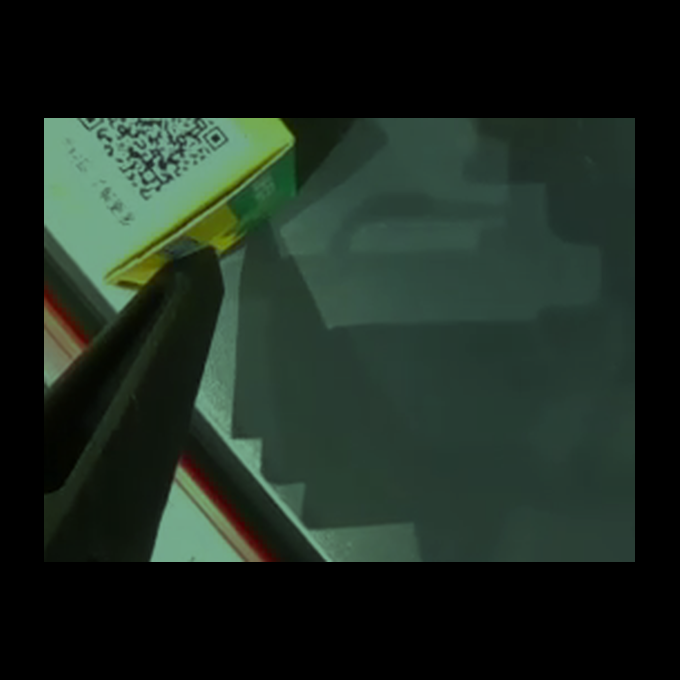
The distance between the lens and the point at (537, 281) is 6.3 in.
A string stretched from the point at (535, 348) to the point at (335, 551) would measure 2.5 in.
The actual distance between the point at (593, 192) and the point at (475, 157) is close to 1.1 in.
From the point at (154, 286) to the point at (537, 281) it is 3.3 in.
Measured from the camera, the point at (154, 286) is 4.5 in away.
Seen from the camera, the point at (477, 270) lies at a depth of 6.2 in.
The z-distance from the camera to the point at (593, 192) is 6.2 in.
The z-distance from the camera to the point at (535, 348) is 6.3 in.
